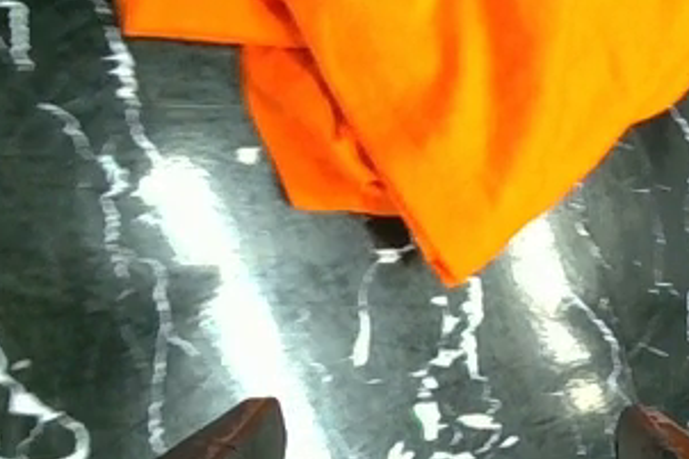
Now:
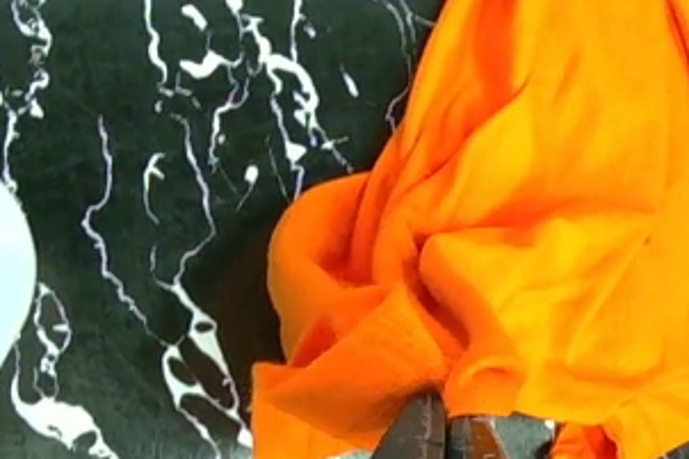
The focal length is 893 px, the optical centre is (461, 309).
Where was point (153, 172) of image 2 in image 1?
out of view
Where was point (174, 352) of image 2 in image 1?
out of view
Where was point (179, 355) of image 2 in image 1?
out of view
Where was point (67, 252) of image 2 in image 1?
out of view
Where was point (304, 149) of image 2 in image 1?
out of view
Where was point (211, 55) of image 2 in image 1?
out of view
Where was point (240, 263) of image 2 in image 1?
out of view
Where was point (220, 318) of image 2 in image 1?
out of view
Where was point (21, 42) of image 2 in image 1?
out of view
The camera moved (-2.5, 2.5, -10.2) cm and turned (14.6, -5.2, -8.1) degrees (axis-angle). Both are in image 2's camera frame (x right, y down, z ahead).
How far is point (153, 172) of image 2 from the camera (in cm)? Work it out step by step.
In image 1: out of view, so can't triangulate
Depth by eye ≈ 35.1 cm
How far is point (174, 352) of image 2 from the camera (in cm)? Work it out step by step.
In image 1: out of view, so can't triangulate
Depth by eye ≈ 35.0 cm
